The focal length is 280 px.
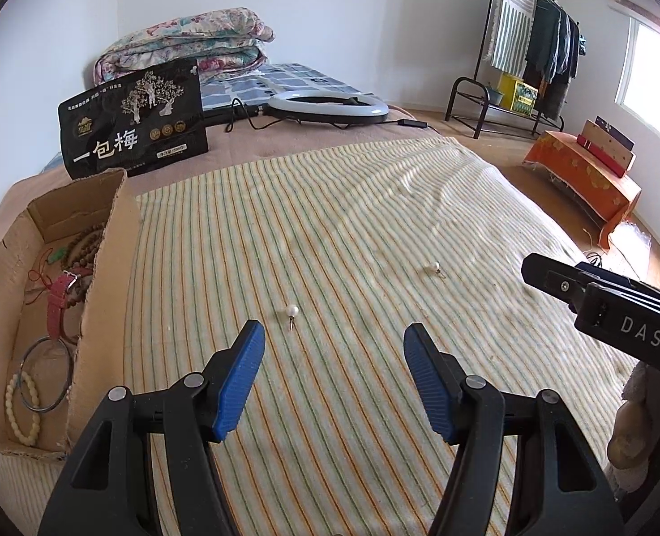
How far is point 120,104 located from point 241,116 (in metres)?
0.248

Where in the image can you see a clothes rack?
(531,55)

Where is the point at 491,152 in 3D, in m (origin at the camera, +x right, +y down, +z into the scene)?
(1.006, -0.707, 1.388)

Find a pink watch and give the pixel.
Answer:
(59, 305)

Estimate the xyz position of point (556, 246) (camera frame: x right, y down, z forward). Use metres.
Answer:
(0.305, -0.025, 0.278)

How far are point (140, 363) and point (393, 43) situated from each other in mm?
2032

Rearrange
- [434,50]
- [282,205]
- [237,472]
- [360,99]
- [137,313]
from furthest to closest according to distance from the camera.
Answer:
[434,50] → [360,99] → [282,205] → [137,313] → [237,472]

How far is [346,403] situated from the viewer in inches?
6.02

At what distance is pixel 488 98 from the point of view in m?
1.293

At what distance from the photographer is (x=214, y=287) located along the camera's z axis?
20.0cm

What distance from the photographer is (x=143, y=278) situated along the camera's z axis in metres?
0.196

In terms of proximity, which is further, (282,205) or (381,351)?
(282,205)

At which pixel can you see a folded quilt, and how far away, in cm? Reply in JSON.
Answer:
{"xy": [182, 50], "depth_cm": 68.8}

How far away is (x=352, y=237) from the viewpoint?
0.248 meters

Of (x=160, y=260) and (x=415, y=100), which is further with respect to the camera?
(x=415, y=100)

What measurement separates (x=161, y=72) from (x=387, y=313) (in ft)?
1.371

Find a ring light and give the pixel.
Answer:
(326, 106)

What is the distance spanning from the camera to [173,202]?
0.880 feet

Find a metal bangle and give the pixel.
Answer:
(46, 379)

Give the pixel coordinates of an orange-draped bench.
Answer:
[585,176]

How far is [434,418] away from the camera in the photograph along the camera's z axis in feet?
0.239

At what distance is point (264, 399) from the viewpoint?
14.9 centimetres
